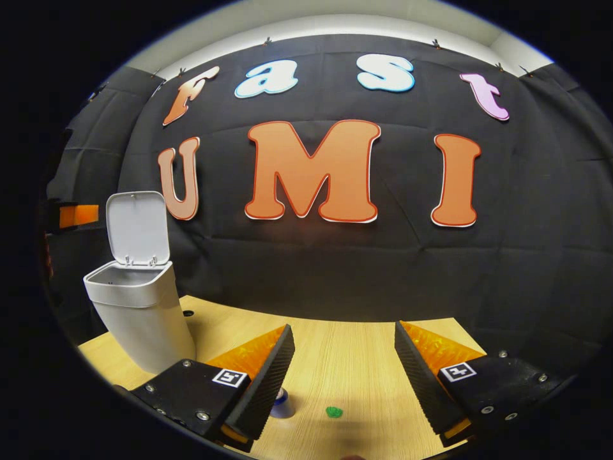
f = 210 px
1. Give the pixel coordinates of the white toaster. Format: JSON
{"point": null}
